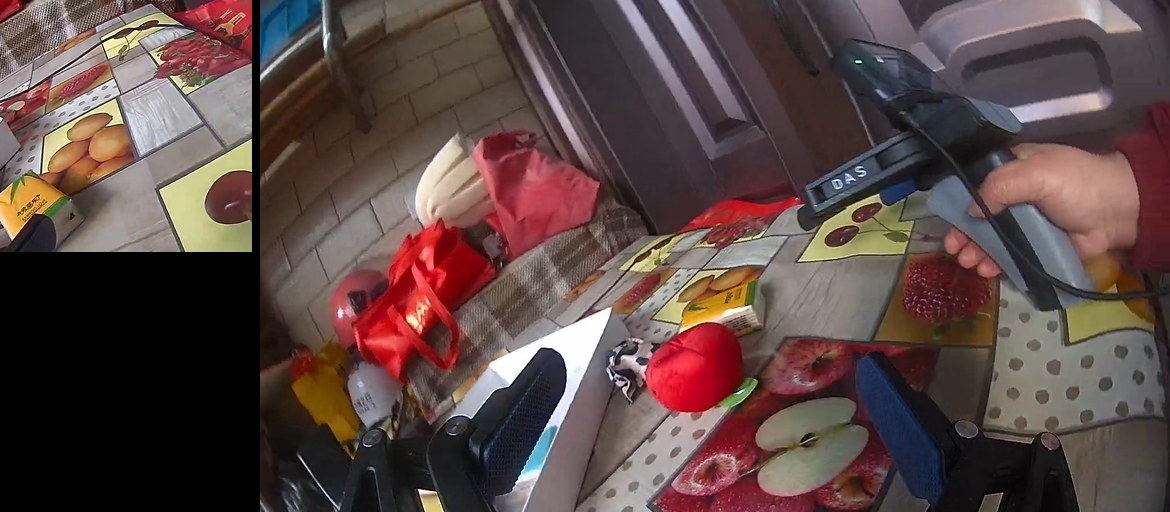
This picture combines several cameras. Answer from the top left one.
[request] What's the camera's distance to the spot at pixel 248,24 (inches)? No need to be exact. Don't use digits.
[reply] Twenty-two inches.
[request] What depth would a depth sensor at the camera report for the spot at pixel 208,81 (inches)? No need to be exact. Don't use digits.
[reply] Ten inches.
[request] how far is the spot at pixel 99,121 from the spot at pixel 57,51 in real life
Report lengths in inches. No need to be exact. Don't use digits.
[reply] Fourteen inches.
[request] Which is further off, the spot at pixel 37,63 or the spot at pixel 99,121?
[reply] The spot at pixel 37,63.
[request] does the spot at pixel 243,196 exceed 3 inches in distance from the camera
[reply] Yes.
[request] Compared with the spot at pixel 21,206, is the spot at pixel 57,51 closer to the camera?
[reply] No.
